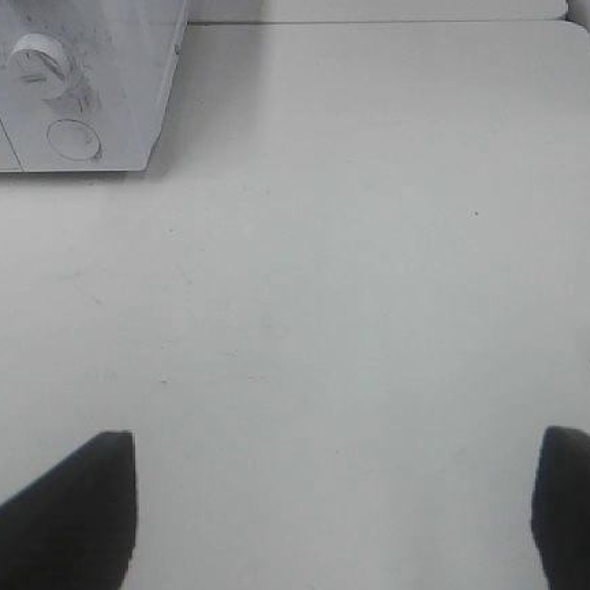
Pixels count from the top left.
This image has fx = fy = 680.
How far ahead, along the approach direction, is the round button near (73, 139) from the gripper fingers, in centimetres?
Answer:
40.3
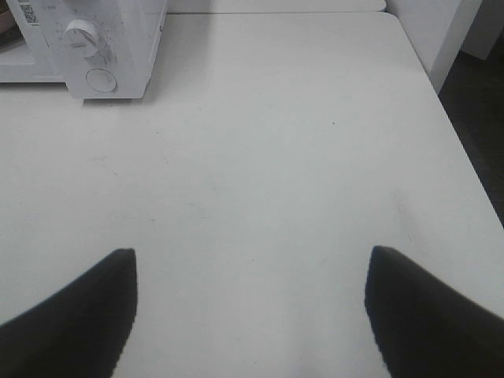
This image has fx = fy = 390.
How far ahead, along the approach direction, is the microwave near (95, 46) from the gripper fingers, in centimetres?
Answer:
36.0
